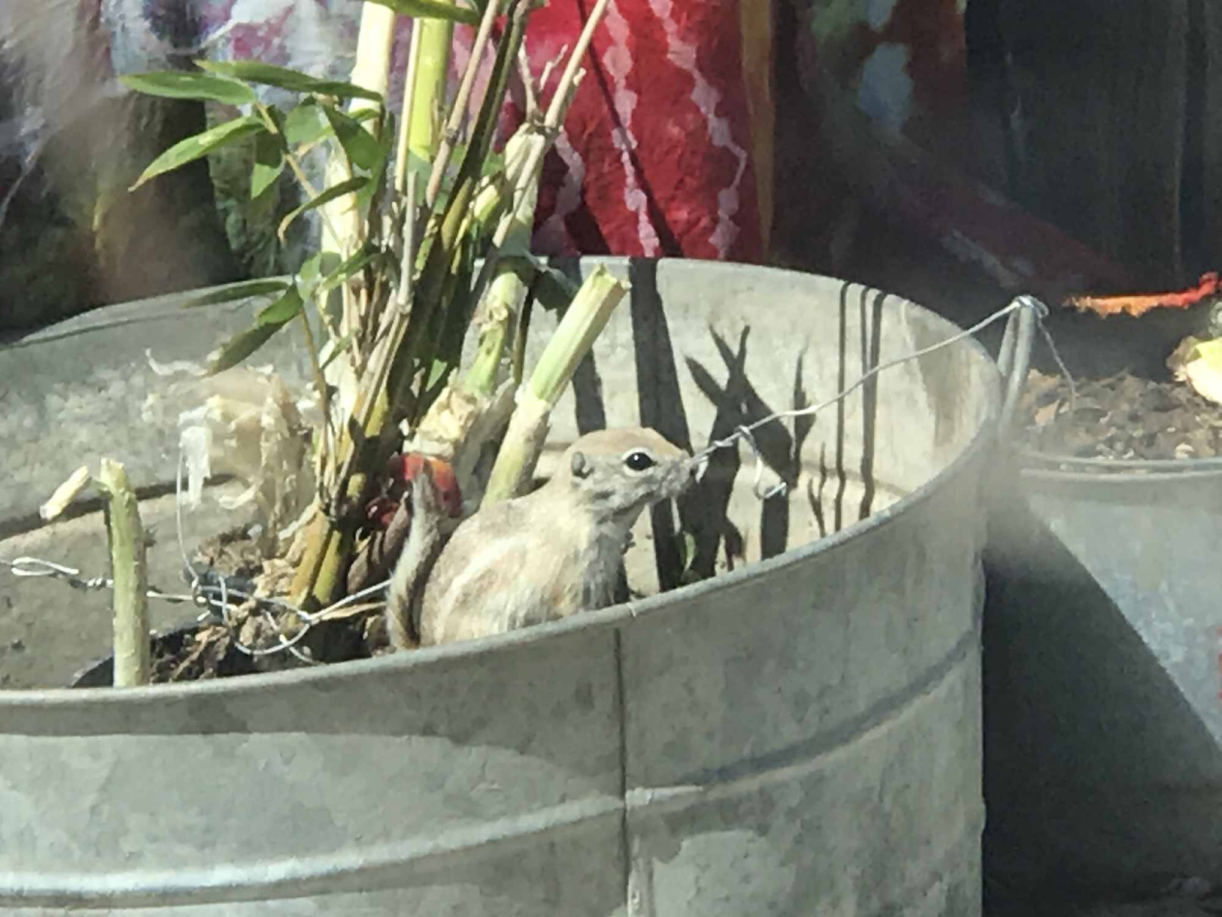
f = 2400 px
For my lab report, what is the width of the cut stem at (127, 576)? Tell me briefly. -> Something like 1.5 cm.
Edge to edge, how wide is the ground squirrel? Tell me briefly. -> Best guess: 5.8 cm.
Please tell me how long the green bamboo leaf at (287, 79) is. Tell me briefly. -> Somewhere around 7.9 cm.
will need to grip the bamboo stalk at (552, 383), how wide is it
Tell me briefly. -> Somewhere near 1.8 cm.
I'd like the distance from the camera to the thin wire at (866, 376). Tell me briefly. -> Maybe 116.2 cm.
